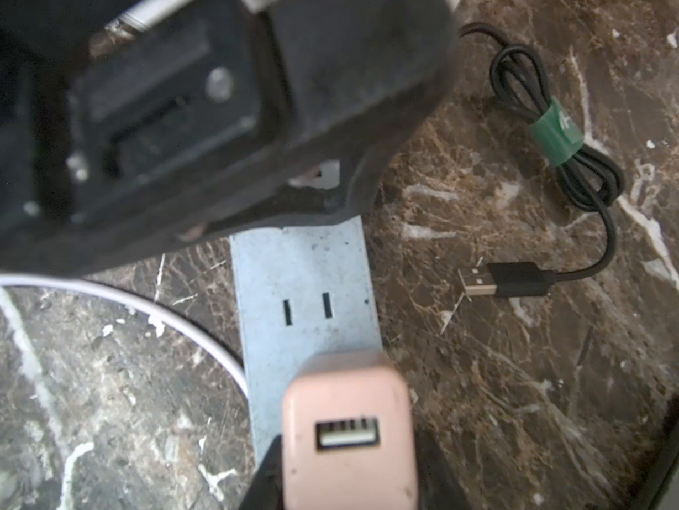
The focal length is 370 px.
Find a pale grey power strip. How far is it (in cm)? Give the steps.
Location: (303, 274)
Edge pixels: (242, 347), (379, 331)
Size in pixels = sqrt((379 - 242)^2 + (347 - 331)^2) = 138 px
True size: about 4.4 cm
Depth = focal length * true size / size in pixels = 370 * 4.4 / 138 = 11.8 cm
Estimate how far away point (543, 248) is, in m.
0.162
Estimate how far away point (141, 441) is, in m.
0.133
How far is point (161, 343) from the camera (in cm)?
13.9
